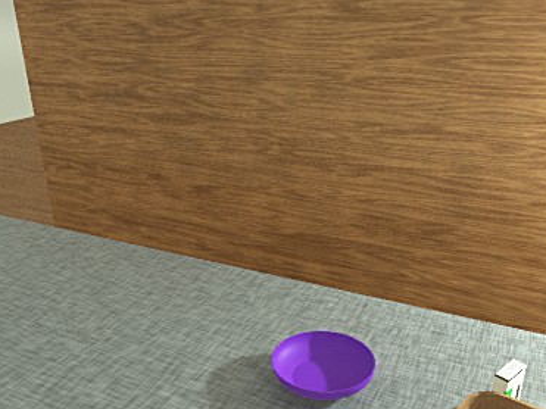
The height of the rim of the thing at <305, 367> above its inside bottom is 25mm.
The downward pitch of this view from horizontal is 20 deg.
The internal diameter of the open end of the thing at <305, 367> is 117mm.
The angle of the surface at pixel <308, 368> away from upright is 89 deg.
